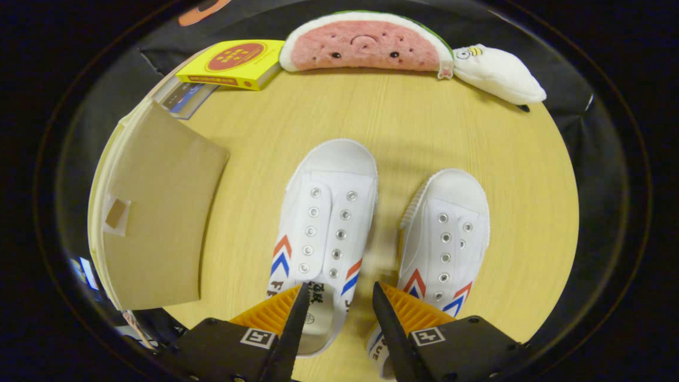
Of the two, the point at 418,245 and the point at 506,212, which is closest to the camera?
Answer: the point at 418,245
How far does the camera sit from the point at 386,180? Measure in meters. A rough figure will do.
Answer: 0.20 meters
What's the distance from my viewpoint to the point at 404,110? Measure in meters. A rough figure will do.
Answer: 0.23 meters
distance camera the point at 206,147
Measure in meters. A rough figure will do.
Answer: 0.20 meters
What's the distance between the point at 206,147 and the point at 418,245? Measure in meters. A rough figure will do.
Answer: 0.27 meters
